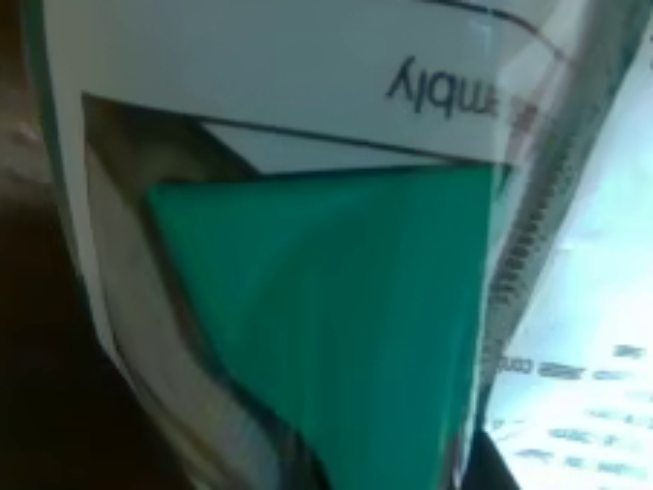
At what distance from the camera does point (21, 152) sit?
0.386ft

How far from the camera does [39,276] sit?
124 mm

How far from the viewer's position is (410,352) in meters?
0.065

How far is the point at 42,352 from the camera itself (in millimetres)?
129

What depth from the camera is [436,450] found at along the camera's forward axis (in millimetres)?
66

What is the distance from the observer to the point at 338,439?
6.6 cm

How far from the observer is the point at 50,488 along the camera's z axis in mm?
137
